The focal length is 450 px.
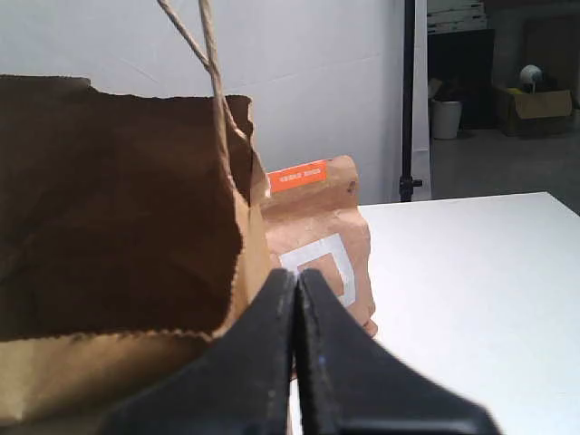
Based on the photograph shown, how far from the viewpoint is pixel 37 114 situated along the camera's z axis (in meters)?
0.28

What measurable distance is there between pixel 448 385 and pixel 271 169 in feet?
2.10

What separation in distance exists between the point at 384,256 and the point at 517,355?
19.4 centimetres

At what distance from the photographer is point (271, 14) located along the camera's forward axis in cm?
83.3

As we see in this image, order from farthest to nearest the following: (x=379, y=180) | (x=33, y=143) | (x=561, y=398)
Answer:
1. (x=379, y=180)
2. (x=561, y=398)
3. (x=33, y=143)

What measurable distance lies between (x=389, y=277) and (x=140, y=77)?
0.64 m

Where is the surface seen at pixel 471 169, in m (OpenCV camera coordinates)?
(1.085, -0.171, 2.669)

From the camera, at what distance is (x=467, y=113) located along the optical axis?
3.43 metres

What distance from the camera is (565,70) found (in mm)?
3297

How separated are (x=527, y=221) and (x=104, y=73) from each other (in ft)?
2.58

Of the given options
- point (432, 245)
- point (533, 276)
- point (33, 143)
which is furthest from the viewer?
point (432, 245)

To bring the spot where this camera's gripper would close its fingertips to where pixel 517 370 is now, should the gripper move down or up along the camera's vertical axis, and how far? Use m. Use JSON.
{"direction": "down", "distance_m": 0.106}

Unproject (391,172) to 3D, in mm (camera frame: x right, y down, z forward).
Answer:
(214, -55, 937)

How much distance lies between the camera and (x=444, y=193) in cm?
241.0

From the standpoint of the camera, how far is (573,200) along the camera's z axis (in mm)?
2173

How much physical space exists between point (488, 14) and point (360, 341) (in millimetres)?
3715

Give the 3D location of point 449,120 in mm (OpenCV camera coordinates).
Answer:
(1166, -564, 3255)

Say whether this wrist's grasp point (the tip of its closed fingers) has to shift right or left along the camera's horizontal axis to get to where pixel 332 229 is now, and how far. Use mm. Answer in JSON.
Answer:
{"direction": "right", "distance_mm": 37}

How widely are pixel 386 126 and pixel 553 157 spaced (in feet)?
7.51

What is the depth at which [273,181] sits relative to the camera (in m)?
0.36

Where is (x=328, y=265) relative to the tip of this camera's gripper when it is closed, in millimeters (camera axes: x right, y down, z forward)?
(33, 25, 268)

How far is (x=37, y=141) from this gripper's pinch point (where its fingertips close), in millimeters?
246

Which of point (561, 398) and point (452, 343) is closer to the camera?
point (561, 398)

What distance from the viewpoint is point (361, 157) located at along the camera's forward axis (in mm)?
926

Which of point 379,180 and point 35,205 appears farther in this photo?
point 379,180

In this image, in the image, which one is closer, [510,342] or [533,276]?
[510,342]

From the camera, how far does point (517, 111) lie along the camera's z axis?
2.98 m
